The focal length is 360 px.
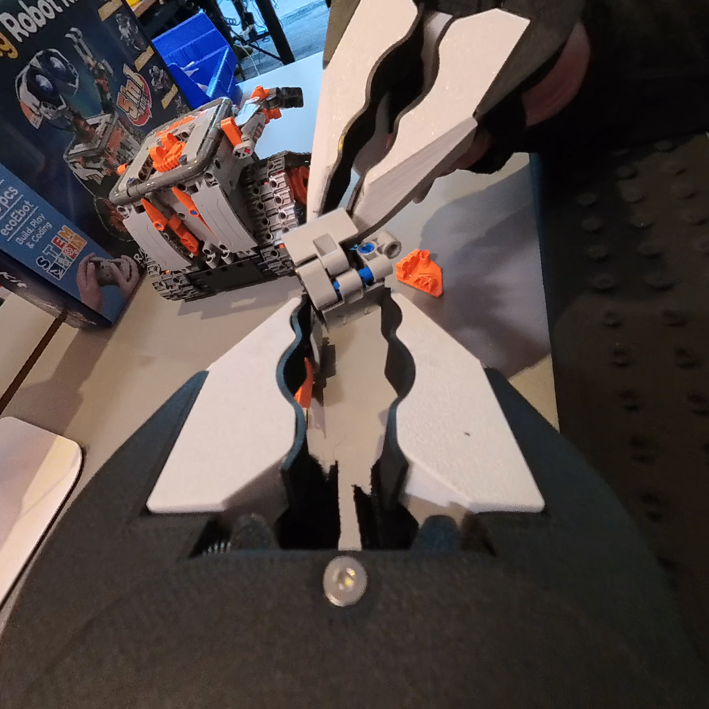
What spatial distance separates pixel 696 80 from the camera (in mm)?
195

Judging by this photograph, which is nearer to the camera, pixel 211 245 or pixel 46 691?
pixel 46 691

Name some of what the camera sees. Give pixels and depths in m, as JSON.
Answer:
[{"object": "kit boxes", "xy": [13, 136], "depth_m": 0.280}]

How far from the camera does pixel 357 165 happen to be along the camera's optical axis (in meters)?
0.155

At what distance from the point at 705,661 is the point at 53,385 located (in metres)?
0.482

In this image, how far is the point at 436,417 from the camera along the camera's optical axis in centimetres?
8.1

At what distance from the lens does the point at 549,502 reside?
65mm

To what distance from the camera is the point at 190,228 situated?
0.921 feet

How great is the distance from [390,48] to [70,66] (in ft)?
1.227

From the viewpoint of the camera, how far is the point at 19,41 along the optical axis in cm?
27.9

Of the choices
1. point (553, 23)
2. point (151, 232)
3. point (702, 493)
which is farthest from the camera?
point (151, 232)

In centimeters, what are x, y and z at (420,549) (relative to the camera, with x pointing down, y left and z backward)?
(3.0, -1.0, -5.8)

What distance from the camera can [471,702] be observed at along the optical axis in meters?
0.042

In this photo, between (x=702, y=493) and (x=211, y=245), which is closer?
(x=702, y=493)

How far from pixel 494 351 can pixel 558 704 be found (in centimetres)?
19.1

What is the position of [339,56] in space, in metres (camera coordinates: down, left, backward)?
(-0.115, 0.006, -0.130)

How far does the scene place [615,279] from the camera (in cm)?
19.2

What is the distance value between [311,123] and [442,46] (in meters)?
0.377
